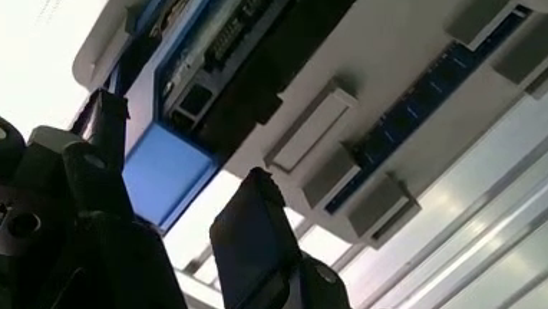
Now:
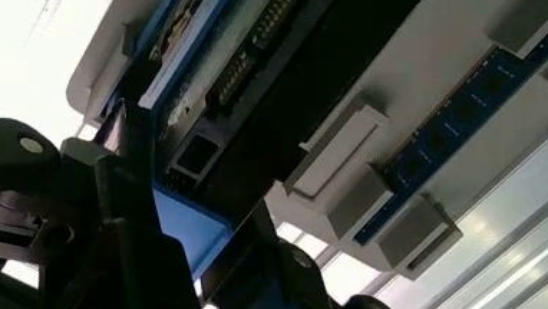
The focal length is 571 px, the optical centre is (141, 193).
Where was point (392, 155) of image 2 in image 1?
[361, 136]
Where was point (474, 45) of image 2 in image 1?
[434, 39]
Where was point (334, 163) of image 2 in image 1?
[310, 138]
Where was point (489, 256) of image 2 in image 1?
[454, 226]
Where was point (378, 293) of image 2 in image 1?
[351, 262]
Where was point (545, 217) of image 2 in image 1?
[502, 192]
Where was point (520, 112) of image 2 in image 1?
[475, 95]
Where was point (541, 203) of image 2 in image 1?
[498, 179]
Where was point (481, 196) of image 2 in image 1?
[443, 171]
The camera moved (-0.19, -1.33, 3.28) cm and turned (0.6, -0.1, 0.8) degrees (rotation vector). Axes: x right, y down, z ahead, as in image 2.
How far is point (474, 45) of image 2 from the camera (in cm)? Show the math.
In image 1: (434, 39)
Lens distortion: small
Without the rotation = (434, 39) rotated by (-0.6, 0.1, -0.8) degrees = (432, 41)
Disparity in x = 432 - 474 = -42 px
Pixels from centre = 432 - 141 = 291 px
Depth = (focal length * move right - pixels from centre * move ahead) / disparity = (571 * (-0.19) - 291 * 3.28) / (-42) = (-108.49 - 954.48) / (-42) = -1062.97 / (-42) = 25.3 cm
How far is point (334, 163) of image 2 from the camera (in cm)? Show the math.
In image 1: (310, 138)
Lens distortion: small
Without the rotation = (310, 138) rotated by (-0.6, 0.1, -0.8) degrees = (310, 142)
Disparity in x = 310 - 334 = -24 px
Pixels from centre = 310 - 141 = 169 px
Depth = (focal length * move right - pixels from centre * move ahead) / disparity = (571 * (-0.19) - 169 * 3.28) / (-24) = (-108.49 - 554.32) / (-24) = -662.81 / (-24) = 27.6 cm
